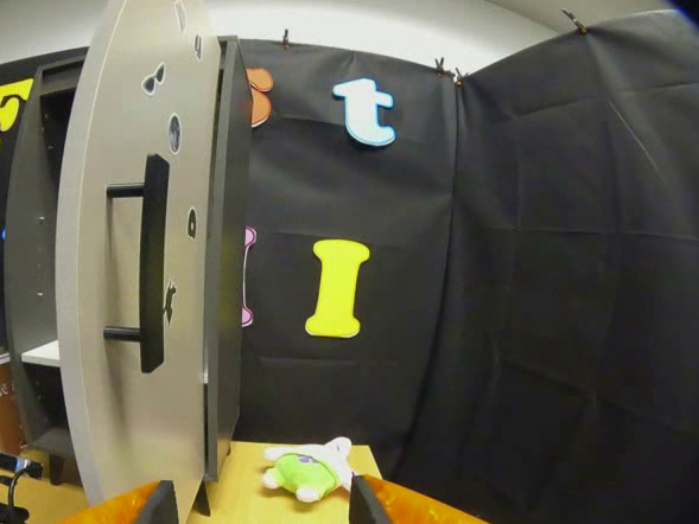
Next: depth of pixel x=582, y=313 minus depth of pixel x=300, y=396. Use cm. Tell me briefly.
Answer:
Just about -34.1 centimetres.
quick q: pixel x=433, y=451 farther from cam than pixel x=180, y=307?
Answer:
yes
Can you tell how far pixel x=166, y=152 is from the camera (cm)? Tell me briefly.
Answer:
Around 30.9 centimetres.
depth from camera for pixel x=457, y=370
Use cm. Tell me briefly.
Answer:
Estimated at 110.5 centimetres.
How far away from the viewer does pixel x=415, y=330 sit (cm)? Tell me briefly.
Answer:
Roughly 119.5 centimetres from the viewpoint.
